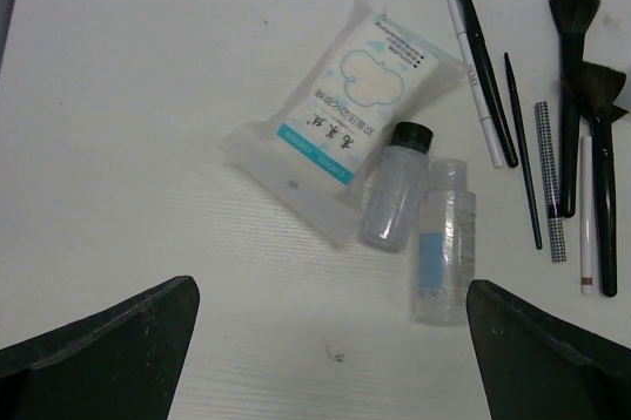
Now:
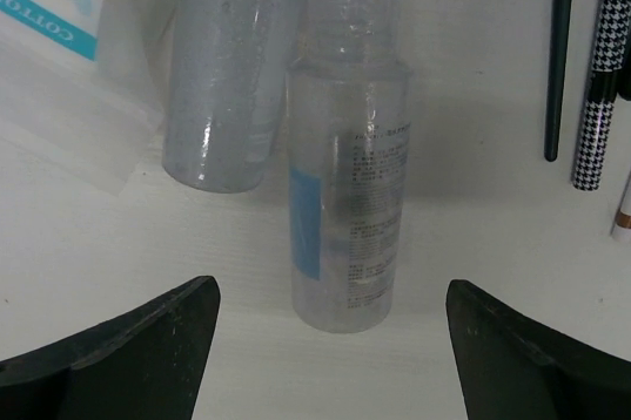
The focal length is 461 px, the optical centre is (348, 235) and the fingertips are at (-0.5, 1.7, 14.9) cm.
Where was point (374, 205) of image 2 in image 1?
[464, 246]
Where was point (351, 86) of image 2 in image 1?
[453, 193]
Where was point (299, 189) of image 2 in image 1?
[428, 241]
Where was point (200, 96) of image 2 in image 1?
[390, 200]
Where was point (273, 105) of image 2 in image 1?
[415, 208]
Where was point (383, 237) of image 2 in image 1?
[469, 266]
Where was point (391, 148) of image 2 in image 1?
[471, 222]
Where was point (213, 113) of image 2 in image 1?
[395, 206]
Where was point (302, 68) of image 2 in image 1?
[429, 191]
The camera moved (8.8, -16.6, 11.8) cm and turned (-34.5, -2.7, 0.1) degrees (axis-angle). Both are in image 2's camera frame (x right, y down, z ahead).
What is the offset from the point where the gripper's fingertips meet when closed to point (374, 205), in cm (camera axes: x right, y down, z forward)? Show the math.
In image 1: (464, 246)
Lens distortion: small
Without the rotation = (464, 246) rotated by (34.5, 2.7, -0.1) degrees = (513, -69)
Shift in y = -69 - 205 = -274 px
Pixels from centre = -69 - 235 = -304 px
Depth = (focal length * move down - pixels from centre * move ahead) / shift = (461 * (-16.6) - (-304) * 11.8) / (-274) = (-7652.6 - (-3587.2)) / (-274) = -4065.4 / (-274) = 14.8 cm
Right of the camera = (x - centre x) * depth / focal length = (374 - 348) * 14.8 / 461 = 0.8 cm
Down from the camera = (y - centre y) * depth / focal length = (205 - 235) * 14.8 / 461 = -1.0 cm
Offset = (right, down, depth) - fingertips = (0.8, -1.0, 14.8) - (-0.5, 1.7, 14.9) = (1.3, -2.7, -0.1) cm
Between the fingers? no
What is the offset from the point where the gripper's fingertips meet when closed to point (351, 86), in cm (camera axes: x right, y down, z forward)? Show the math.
In image 1: (453, 193)
Lens distortion: small
Without the rotation = (453, 193) rotated by (34.5, 2.7, -0.1) degrees = (511, -152)
Shift in y = -152 - 86 = -238 px
Pixels from centre = -152 - 235 = -387 px
Depth = (focal length * move down - pixels from centre * move ahead) / shift = (461 * (-16.6) - (-387) * 11.8) / (-238) = (-7652.6 - (-4566.6)) / (-238) = -3086 / (-238) = 13.0 cm
Right of the camera = (x - centre x) * depth / focal length = (351 - 348) * 13.0 / 461 = 0.1 cm
Down from the camera = (y - centre y) * depth / focal length = (86 - 235) * 13.0 / 461 = -4.2 cm
Offset = (right, down, depth) - fingertips = (0.1, -4.2, 13.0) - (-0.5, 1.7, 14.9) = (0.6, -5.9, -1.9) cm
Between the fingers? no
